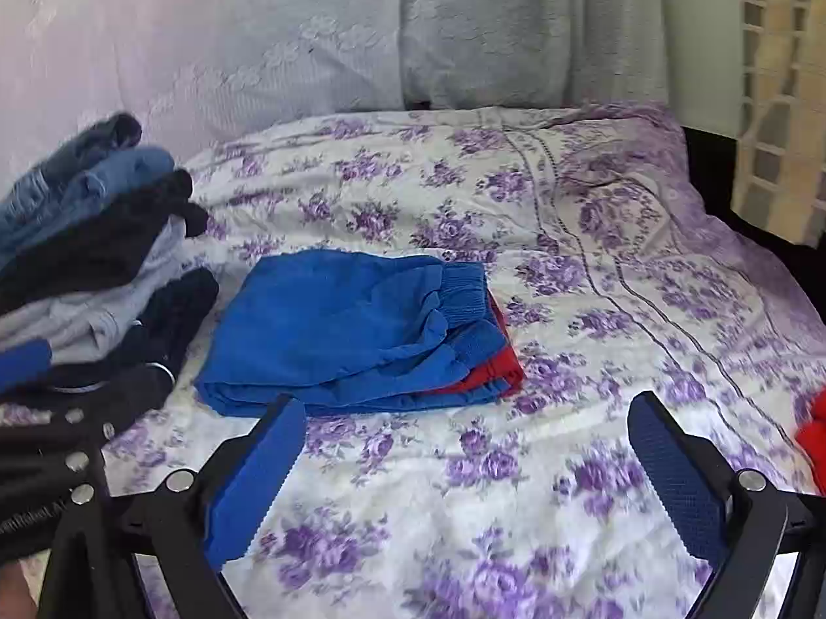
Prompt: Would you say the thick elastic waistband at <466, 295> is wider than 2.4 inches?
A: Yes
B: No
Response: B: No

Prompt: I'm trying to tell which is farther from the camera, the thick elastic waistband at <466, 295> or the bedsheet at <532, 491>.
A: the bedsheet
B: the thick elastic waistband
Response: B: the thick elastic waistband

